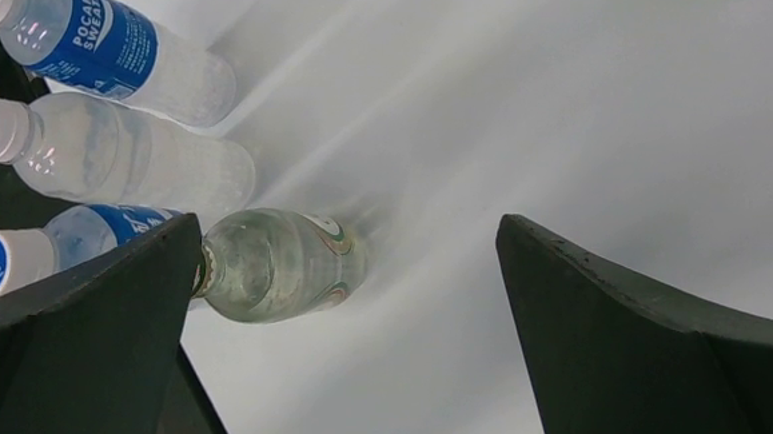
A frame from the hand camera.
Relative to the fingertips, the closer of the beverage at <8, 261> and the Pocari Sweat bottle at <74, 35> is the beverage.
